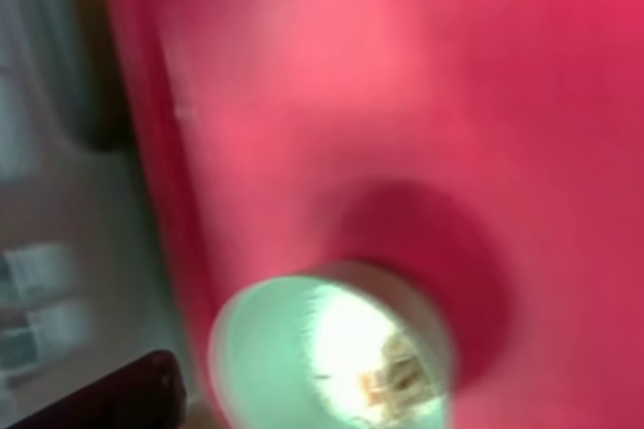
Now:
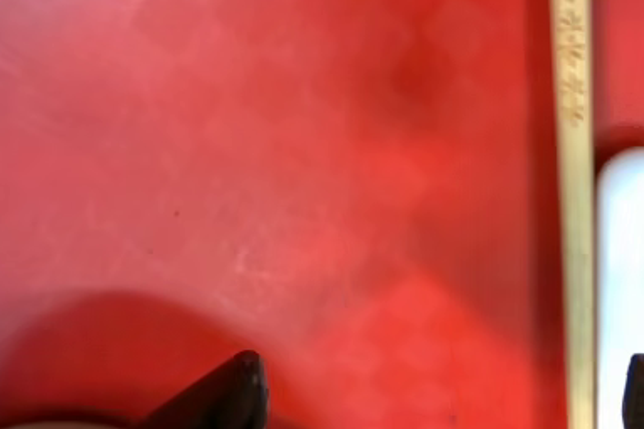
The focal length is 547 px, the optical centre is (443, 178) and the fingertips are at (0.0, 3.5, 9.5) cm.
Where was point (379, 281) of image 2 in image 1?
[560, 194]
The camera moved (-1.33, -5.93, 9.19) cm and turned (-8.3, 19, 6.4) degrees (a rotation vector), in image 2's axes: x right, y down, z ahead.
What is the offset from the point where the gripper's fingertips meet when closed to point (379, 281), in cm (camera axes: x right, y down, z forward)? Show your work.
Match in image 1: (560, 194)
Lens distortion: small
Corrected for the turn = (560, 194) rotated by (8.3, -19, -6.4) degrees = (373, 111)
Shift in y = 111 - 281 = -170 px
Pixels from centre = 111 - 178 = -67 px
Depth = (focal length · move down - pixels from centre · move ahead) / shift = (547 · (-5.93) - (-67) · 9.19) / (-170) = (-3243.71 - (-615.73)) / (-170) = -2627.98 / (-170) = 15.5 cm
Right of the camera = (x - centre x) · depth / focal length = (379 - 443) · 15.5 / 547 = -1.8 cm
Down from the camera = (y - centre y) · depth / focal length = (281 - 178) · 15.5 / 547 = 2.9 cm
Offset = (right, down, depth) - fingertips = (-1.8, 2.9, 15.5) - (0.0, 3.5, 9.5) = (-1.8, -0.6, 6.0) cm
Would the fingertips close on that exact spot? no
